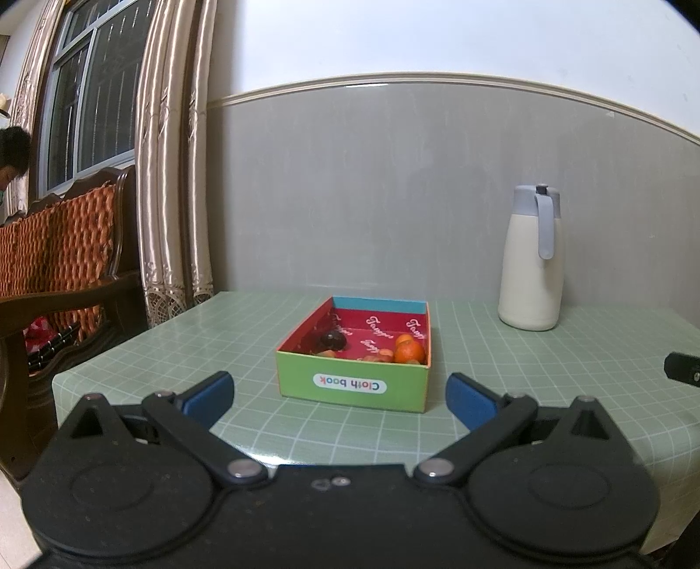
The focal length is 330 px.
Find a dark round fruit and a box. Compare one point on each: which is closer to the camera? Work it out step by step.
Dark round fruit: at (334, 340), depth: about 46.9 cm
Box: at (370, 324), depth: about 55.2 cm
Depths: 46.9 < 55.2
Answer: dark round fruit
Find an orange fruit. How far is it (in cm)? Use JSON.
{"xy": [409, 350], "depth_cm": 39.7}
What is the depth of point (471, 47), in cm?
58.9
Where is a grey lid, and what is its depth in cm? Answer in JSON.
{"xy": [523, 198], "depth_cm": 49.8}
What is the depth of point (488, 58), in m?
0.59
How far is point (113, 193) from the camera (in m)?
0.75
